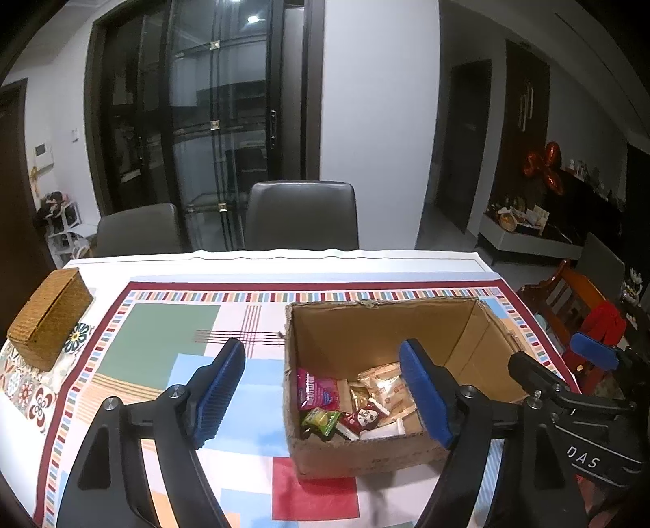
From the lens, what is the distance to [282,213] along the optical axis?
0.825 m

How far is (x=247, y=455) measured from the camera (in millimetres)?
237

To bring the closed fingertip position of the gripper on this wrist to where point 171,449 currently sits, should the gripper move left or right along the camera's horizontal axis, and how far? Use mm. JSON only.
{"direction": "left", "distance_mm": 42}

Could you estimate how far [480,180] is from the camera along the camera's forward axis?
2.128 metres

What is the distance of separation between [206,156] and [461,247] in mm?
2356

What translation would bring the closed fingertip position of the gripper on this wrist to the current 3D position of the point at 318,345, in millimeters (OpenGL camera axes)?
(-4, -46, -152)

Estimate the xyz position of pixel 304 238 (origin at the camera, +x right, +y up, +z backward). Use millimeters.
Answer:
(-61, 127, -842)

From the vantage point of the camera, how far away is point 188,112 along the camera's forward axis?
1045 millimetres

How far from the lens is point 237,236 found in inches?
60.43

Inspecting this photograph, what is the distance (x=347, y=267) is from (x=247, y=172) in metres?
1.040

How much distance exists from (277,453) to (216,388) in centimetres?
23.9

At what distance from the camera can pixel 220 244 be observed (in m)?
1.578

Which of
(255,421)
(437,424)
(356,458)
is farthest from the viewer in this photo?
(255,421)

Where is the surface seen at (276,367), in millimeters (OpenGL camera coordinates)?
(-69, -137, -352)

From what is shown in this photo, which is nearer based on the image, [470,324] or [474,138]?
[470,324]

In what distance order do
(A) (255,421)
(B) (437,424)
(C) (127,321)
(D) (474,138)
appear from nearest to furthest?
(B) (437,424)
(A) (255,421)
(C) (127,321)
(D) (474,138)

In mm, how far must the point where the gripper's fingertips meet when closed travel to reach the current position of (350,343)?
164

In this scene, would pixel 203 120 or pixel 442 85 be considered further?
pixel 442 85

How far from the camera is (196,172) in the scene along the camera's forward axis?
1273 millimetres

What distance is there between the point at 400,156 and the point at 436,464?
1.282 m

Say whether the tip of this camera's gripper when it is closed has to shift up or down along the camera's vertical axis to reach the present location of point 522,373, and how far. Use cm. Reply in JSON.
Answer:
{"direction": "down", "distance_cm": 2.3}

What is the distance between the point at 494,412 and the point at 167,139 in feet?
5.487

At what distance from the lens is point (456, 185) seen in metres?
2.669

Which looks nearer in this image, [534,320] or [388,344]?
[388,344]

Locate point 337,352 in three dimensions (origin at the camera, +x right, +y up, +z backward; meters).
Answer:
(0.019, -0.092, -0.291)

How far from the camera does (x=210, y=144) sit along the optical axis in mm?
1177

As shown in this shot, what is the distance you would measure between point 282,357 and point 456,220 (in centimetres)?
304.3
